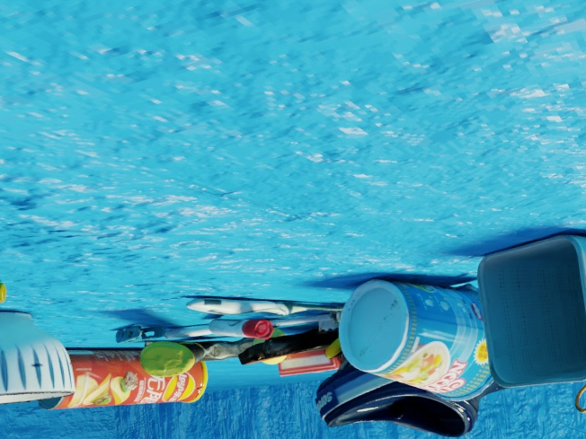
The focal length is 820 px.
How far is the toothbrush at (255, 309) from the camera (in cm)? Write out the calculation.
Edge pixels: (186, 305), (341, 311)
Physical size across the view ≈ 13.0 cm
Apparent size = sqrt((341 - 186)^2 + (311 - 305)^2) = 155 px
Distance = focal length * physical size / apparent size = 820 * 13.0 / 155 = 68.8 cm
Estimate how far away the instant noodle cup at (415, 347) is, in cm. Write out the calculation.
Edge pixels: (339, 340), (486, 340)
Physical size across the view ≈ 11.6 cm
Apparent size = 486 - 339 = 147 px
Distance = focal length * physical size / apparent size = 820 * 11.6 / 147 = 64.7 cm
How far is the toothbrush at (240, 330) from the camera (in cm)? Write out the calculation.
Edge pixels: (163, 332), (337, 322)
Physical size across the view ≈ 17.5 cm
Apparent size = sqrt((337 - 163)^2 + (332 - 322)^2) = 174 px
Distance = focal length * physical size / apparent size = 820 * 17.5 / 174 = 82.5 cm
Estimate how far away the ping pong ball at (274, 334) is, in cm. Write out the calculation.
Edge pixels: (282, 330), (265, 364)
Physical size across the view ≈ 4.3 cm
Apparent size = sqrt((282 - 265)^2 + (364 - 330)^2) = 38 px
Distance = focal length * physical size / apparent size = 820 * 4.3 / 38 = 92.8 cm
